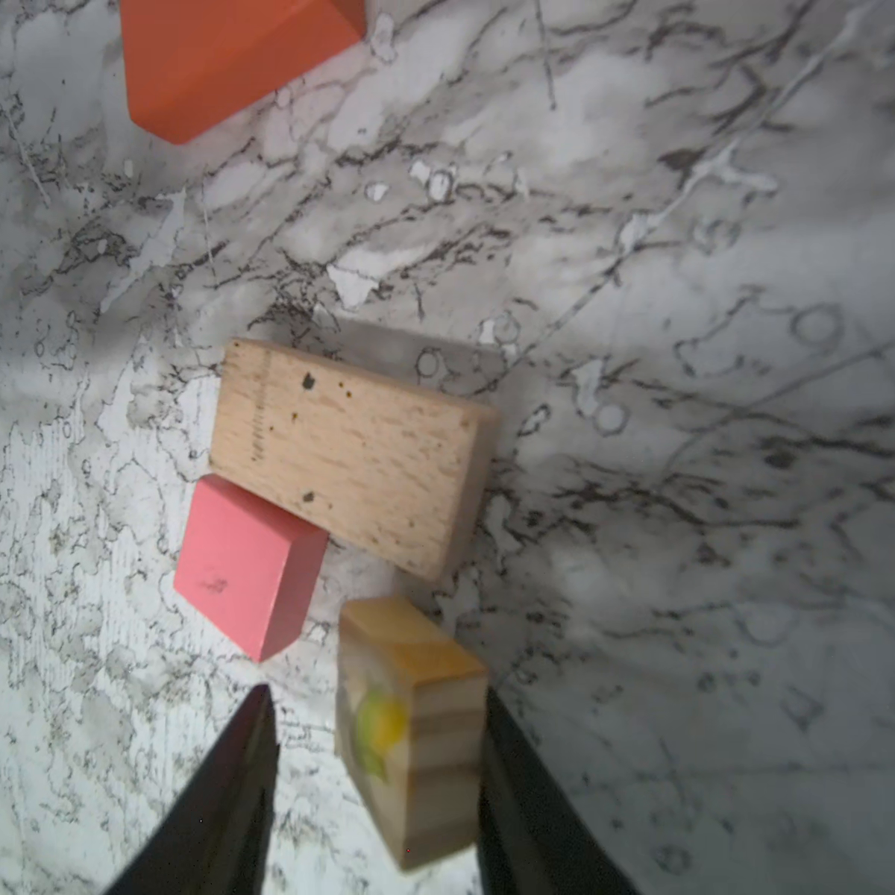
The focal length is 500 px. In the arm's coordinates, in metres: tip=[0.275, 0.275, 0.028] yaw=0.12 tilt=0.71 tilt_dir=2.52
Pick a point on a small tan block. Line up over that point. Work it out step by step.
Small tan block: pixel (409, 728)
Spot straight below the gripper: (368, 715)
Offset right in the image ~ 0.015 m
Offset up in the image ~ 0.008 m (as if seen from straight overhead; perspective puts the point's pixel below the landing spot)
Image right, in the arm's axes = (cos(yaw), sin(yaw)) = (cos(0.12), sin(0.12)) = (0.993, 0.120)
Image up, in the arm's axes = (-sin(yaw), cos(yaw)) = (-0.120, 0.993)
Move = offset right * image right + offset up * image up = 0.015 * (0.993, 0.120) + 0.008 * (-0.120, 0.993) = (0.014, 0.010) m
New position = tip + move = (0.275, 0.275) + (0.014, 0.010) = (0.289, 0.285) m
Length of the move = sqrt(0.014**2 + 0.010**2) = 0.017 m
Lined up before the move (within 0.02 m)? 0.017 < 0.02, so yes
